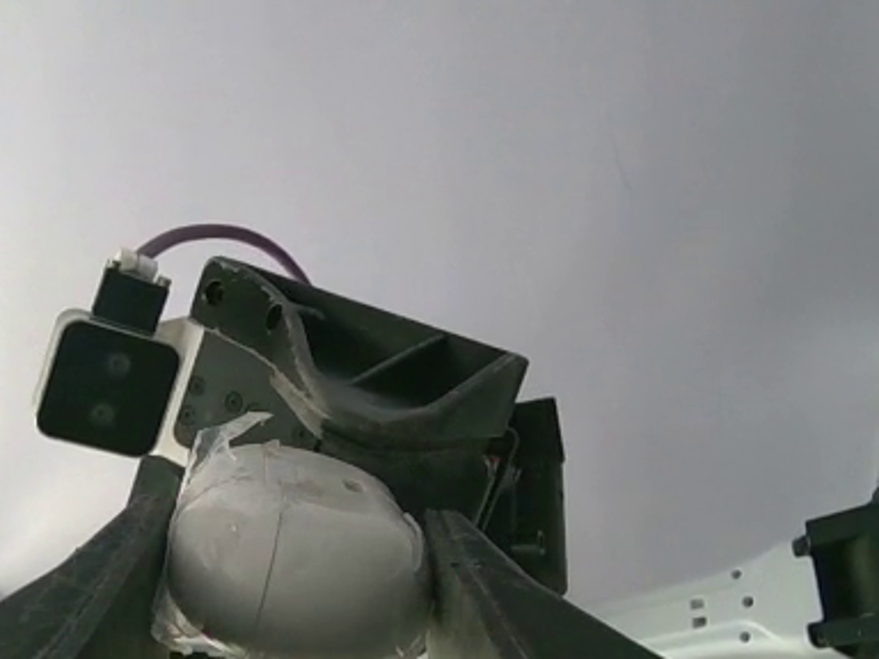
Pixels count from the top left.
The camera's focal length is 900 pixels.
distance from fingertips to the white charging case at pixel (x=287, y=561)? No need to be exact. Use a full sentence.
From the end effector fingertips to the white charging case it is 2 centimeters.
